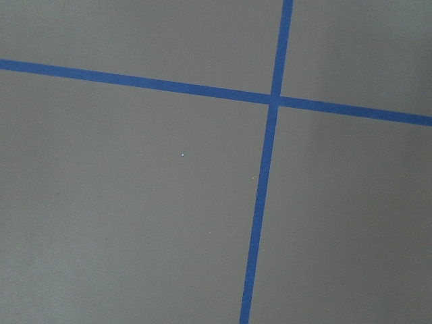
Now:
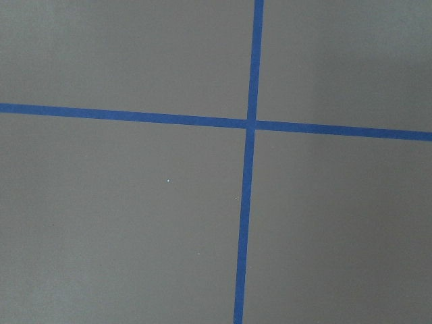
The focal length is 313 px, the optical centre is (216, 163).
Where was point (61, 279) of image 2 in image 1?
[64, 251]
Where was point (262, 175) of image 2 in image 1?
[282, 156]
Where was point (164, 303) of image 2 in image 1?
[170, 281]
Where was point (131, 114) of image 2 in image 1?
[147, 81]
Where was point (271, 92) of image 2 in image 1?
[299, 67]
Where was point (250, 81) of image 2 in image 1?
[277, 53]
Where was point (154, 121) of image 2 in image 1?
[170, 90]
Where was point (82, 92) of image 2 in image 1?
[94, 53]
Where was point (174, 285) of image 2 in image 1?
[182, 263]
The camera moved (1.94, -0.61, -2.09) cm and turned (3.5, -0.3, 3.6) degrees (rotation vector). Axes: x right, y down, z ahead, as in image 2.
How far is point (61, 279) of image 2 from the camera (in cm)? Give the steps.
Same point in image 1: (64, 251)
Lens distortion: small
With the camera's turn undone = (64, 251) rotated by (-3.5, 0.3, -3.6) degrees = (69, 281)
Shift in x = 69 - 61 = 8 px, too small to triangulate
Depth ~ 34.9 cm
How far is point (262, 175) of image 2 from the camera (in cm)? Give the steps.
Same point in image 1: (282, 156)
Lens distortion: small
With the camera's turn undone = (282, 156) rotated by (-3.5, 0.3, -3.6) degrees = (284, 171)
Shift in x = 284 - 262 = 22 px
Pixels from centre = 284 - 216 = 68 px
Depth = (focal length * move right - pixels from centre * move ahead) / shift = (313 * 1.94 - 68 * (-2.09)) / 22 = (607.22 - (-142.12)) / 22 = 749.34 / 22 = 34.1 cm
